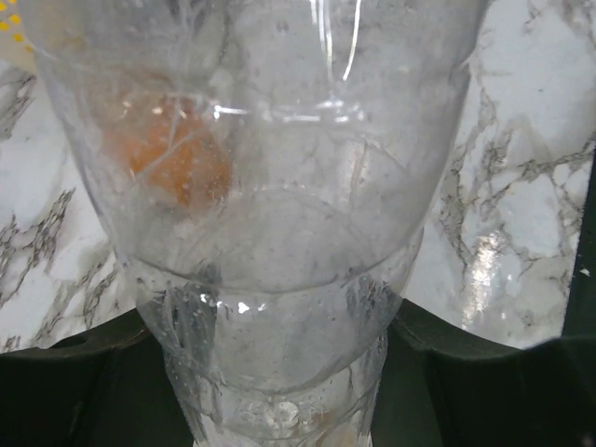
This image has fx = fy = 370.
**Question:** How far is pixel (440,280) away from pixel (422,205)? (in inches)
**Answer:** Estimated: 2.4 in.

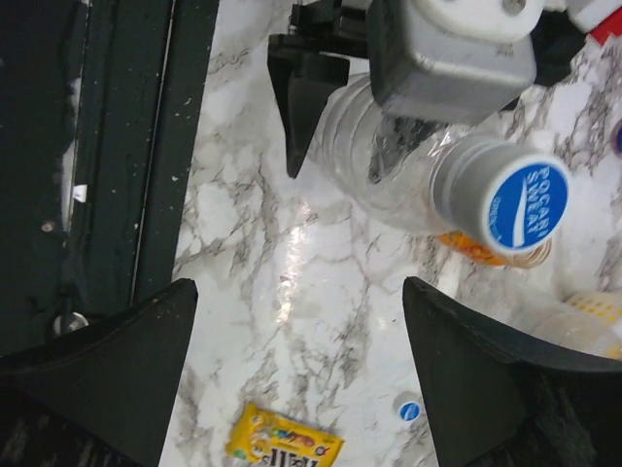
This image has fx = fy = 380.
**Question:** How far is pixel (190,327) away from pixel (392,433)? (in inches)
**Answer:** Estimated: 16.0 in.

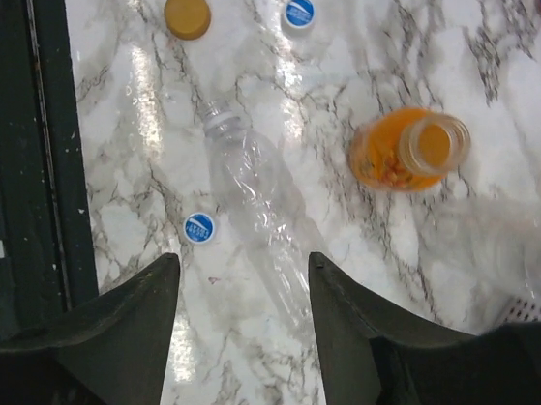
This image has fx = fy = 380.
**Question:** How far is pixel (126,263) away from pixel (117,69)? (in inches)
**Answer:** Estimated: 7.0 in.

